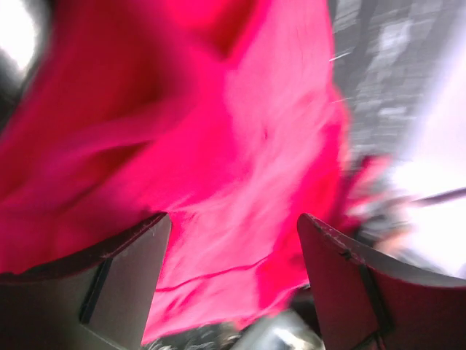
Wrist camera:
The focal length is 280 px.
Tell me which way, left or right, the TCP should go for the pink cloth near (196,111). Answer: left
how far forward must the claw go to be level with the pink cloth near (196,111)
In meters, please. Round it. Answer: 0.01
